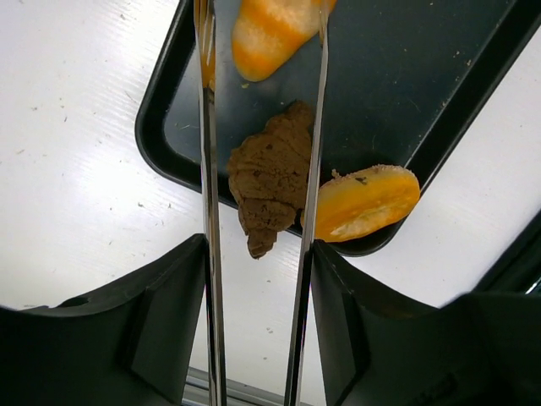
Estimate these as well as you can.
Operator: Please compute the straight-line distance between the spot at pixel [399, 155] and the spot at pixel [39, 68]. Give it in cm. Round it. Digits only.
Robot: 30
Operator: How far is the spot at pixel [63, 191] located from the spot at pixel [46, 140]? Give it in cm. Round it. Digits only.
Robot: 4
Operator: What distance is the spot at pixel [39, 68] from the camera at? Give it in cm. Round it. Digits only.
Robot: 25
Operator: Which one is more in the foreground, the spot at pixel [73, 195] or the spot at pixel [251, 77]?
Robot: spot at pixel [251, 77]
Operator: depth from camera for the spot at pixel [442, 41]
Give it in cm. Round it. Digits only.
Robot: 26
